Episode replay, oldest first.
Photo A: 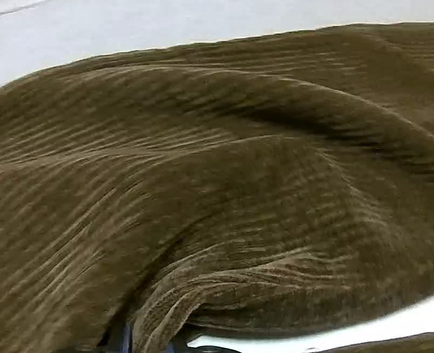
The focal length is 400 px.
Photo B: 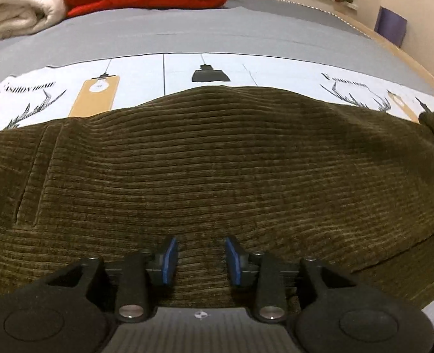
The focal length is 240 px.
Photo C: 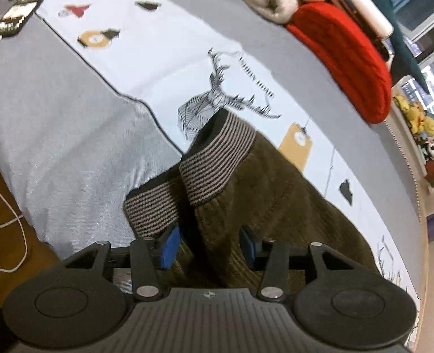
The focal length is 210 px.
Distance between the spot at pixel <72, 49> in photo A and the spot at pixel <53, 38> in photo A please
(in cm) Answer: about 2.5 cm
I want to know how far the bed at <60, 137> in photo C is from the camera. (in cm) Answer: about 17.7 cm
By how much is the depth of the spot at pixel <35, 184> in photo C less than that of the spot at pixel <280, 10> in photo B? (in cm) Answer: 71.3 cm
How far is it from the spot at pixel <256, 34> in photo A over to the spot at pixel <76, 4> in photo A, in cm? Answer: about 15.7 cm
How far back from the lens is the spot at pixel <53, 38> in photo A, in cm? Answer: about 28.7 cm
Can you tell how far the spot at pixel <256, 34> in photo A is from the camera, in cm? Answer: about 31.3 cm
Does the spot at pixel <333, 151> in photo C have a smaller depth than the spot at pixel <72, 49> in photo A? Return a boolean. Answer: false
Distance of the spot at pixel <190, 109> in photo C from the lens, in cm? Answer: about 27.4 cm
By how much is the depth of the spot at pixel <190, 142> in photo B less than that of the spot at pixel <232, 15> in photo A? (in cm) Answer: 14.7 cm
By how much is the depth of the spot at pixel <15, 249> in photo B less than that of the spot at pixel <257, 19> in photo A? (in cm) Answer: 21.6 cm
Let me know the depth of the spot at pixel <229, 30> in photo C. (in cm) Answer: about 44.5 cm
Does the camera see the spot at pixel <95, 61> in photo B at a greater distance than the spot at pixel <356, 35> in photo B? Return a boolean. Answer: false
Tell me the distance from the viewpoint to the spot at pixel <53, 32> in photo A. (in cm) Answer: about 29.2 cm
